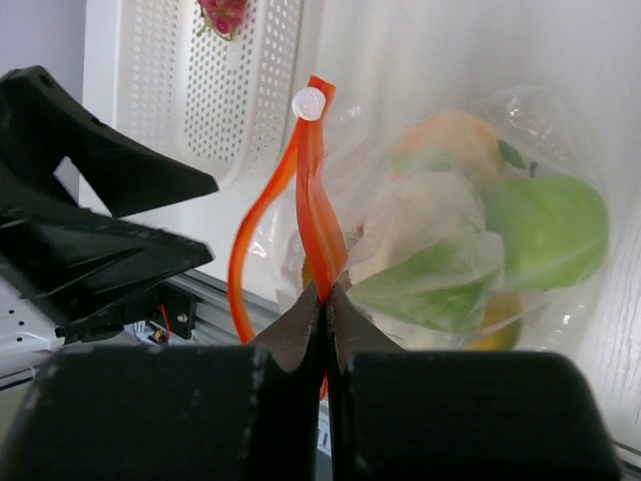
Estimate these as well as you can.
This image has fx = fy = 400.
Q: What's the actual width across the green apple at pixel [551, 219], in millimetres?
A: about 83 millimetres
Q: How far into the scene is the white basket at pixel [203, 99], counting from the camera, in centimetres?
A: about 54.4 centimetres
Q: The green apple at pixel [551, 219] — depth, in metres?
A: about 0.293 metres
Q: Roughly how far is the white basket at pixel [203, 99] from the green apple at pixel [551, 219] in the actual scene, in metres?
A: about 0.449 metres
